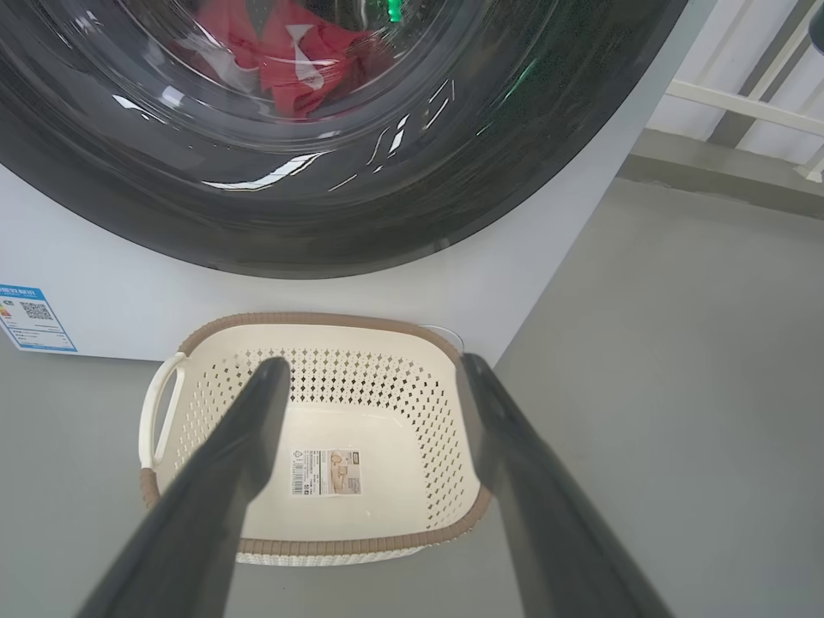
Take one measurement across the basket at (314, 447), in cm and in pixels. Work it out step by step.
Actual size ≈ 21.8 cm
Edge pixels: (314, 313), (314, 565)
Size in the image = 565 - 313 = 252 px
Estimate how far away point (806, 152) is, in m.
1.097
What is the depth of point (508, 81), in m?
0.239
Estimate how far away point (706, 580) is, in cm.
41.8
